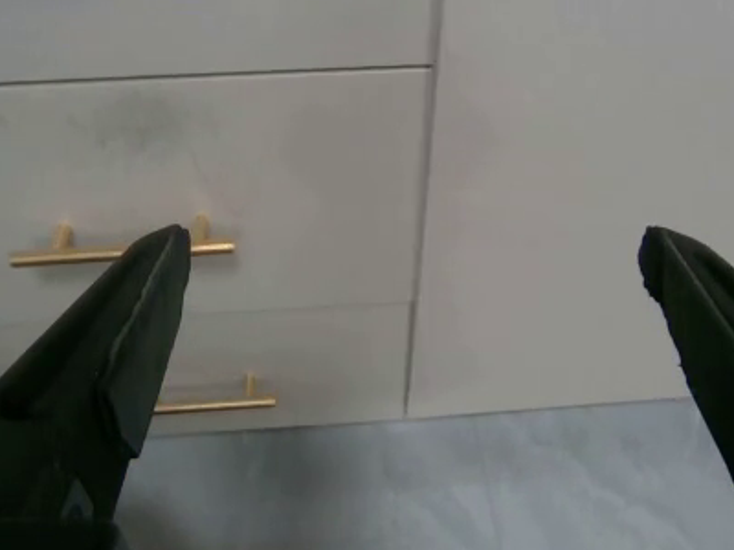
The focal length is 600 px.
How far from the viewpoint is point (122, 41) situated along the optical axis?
34.8 centimetres

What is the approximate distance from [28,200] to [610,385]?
68.4 cm

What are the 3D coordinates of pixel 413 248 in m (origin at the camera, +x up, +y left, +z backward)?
(0.023, -0.040, -0.515)

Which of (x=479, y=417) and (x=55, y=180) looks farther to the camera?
(x=479, y=417)

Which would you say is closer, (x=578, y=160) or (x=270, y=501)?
(x=578, y=160)

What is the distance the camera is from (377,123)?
41.3 centimetres

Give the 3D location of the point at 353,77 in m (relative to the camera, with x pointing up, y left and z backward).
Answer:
(0.128, 0.009, -0.384)

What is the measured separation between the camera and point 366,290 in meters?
0.555

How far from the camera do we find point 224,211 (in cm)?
46.4

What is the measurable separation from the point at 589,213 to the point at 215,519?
21.18 inches

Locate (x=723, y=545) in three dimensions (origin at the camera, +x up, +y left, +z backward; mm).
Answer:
(-302, -398, -671)

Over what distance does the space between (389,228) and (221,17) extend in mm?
213

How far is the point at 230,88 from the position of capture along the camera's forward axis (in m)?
0.381

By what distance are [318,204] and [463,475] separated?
423 millimetres

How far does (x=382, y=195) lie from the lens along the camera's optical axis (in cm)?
46.5

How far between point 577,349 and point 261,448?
399 mm

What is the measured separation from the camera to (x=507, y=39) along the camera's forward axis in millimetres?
373

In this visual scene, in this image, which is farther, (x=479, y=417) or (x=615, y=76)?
(x=479, y=417)

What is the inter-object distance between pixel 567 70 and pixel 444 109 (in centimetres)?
8.5

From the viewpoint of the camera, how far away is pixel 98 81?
0.369m

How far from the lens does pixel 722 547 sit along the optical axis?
0.670 m
